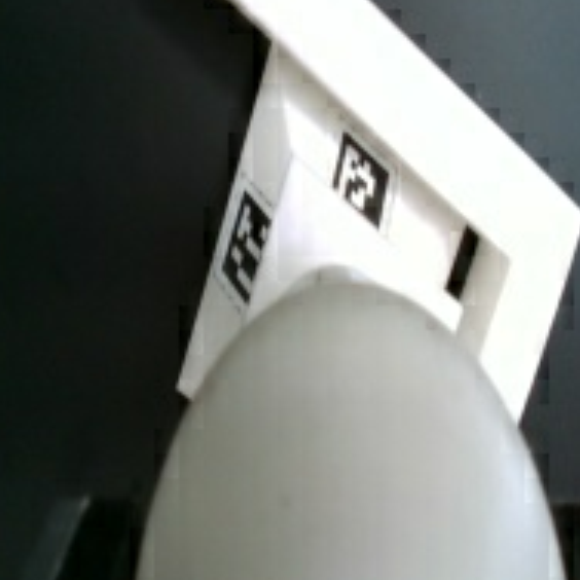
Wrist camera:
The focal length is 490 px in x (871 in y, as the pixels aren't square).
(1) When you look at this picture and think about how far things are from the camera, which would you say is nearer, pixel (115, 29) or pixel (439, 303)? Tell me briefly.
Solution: Closer: pixel (439, 303)
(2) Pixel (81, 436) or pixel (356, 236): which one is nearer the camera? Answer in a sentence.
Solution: That's pixel (356, 236).
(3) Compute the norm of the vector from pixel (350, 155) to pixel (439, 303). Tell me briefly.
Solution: Estimated: 56 millimeters.
